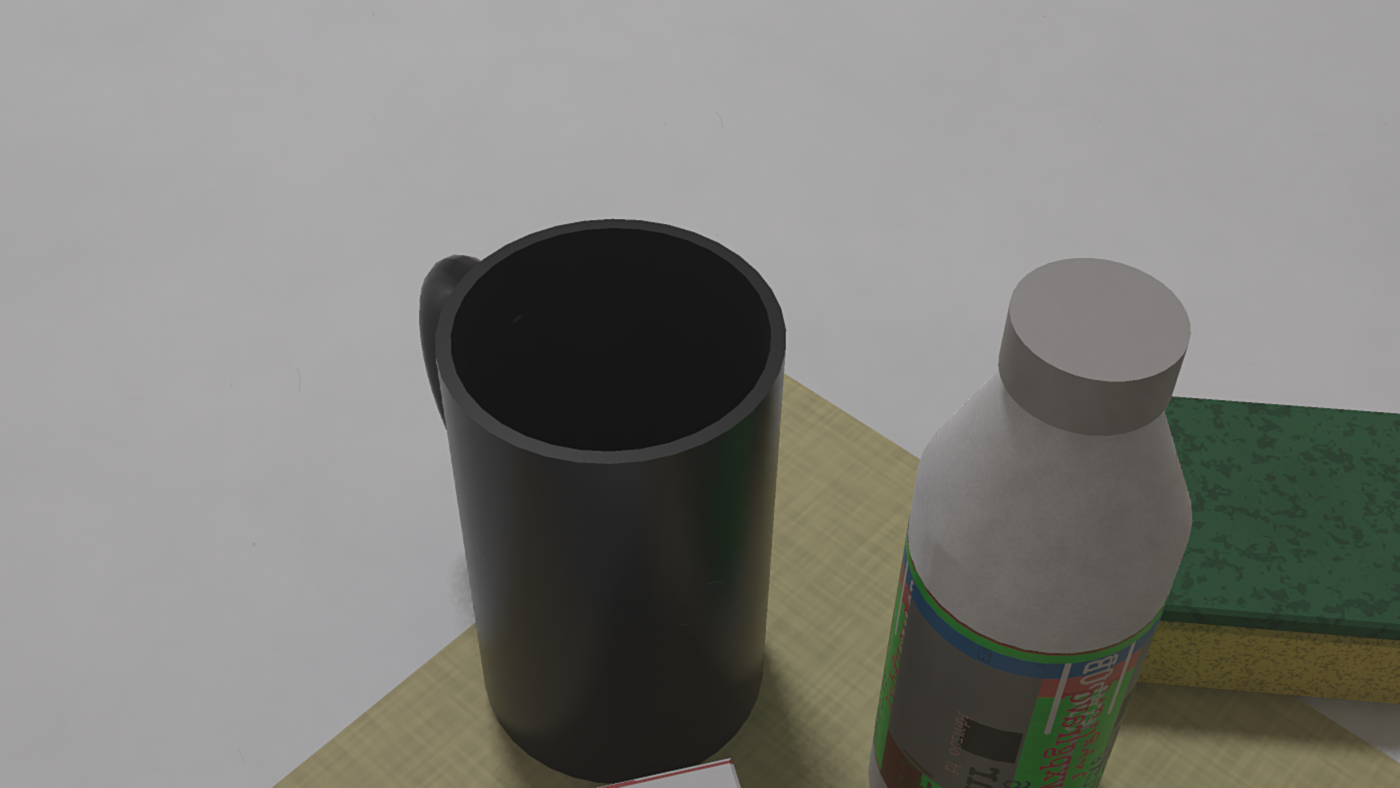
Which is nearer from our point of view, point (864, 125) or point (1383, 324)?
point (1383, 324)

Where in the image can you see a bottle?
[1040,543]

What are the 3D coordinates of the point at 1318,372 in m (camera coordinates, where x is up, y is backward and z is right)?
(0.006, -0.474, 0.181)

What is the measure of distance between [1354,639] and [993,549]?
13.9cm

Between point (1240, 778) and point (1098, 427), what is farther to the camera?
point (1240, 778)

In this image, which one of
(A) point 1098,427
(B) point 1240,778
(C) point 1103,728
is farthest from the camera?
(B) point 1240,778

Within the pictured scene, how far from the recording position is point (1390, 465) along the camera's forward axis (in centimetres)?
40.5

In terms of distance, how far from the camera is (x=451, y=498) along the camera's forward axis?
43.7 centimetres

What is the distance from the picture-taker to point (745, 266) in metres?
0.33

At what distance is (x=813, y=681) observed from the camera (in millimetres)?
397

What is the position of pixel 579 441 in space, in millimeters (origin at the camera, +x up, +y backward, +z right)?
(-11, -387, -29)

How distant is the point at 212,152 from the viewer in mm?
539

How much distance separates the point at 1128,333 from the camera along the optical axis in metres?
0.27

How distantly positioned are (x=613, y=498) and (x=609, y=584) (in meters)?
0.03

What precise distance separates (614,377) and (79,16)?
0.33m

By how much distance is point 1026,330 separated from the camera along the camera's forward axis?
26.8 centimetres

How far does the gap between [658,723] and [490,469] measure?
0.276 ft

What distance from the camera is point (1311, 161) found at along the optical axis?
1.781 feet
